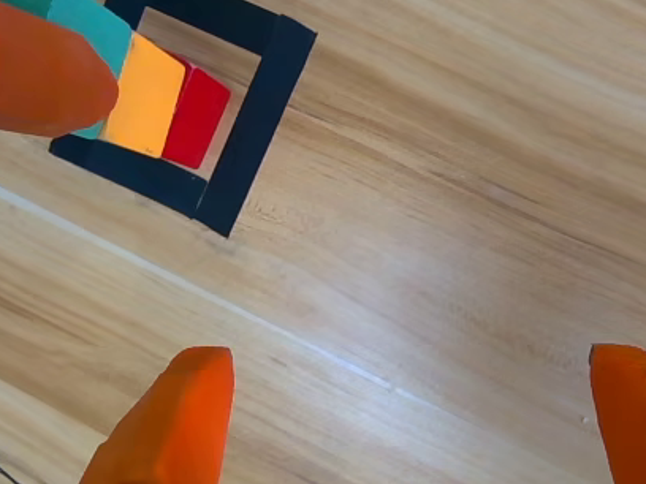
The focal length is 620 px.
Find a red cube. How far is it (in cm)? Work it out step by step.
Position in the image: (203, 98)
Endpoints: (192, 166), (201, 70)
Size in the image = sqrt((201 - 192)**2 + (166 - 70)**2) = 96 px
Physical size ~ 4.4 cm
Depth = focal length * physical size / size in the image = 620 * 4.4 / 96 = 28.4 cm
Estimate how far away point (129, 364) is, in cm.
31.0
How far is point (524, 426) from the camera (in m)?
0.287
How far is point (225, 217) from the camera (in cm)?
29.5
